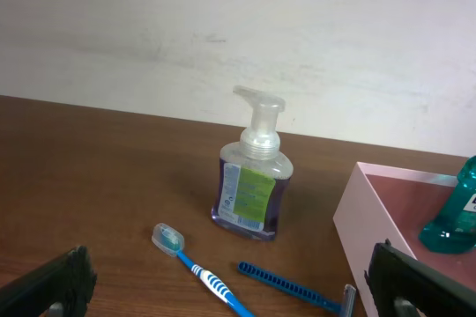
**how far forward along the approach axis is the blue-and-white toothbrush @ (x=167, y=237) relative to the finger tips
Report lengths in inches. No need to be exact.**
Estimated 6 in.

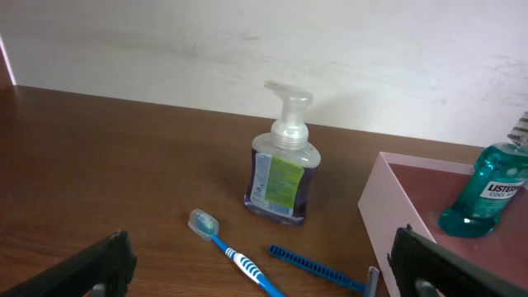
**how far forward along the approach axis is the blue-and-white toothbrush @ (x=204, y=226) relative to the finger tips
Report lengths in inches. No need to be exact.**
Estimated 6 in.

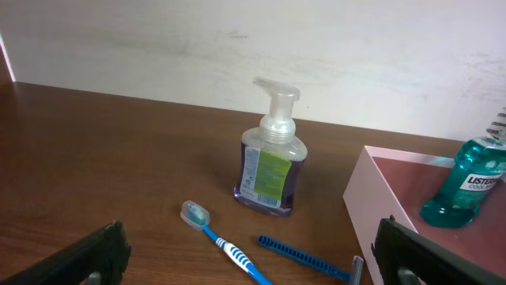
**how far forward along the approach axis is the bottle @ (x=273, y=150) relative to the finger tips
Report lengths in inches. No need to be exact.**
Estimated 7 in.

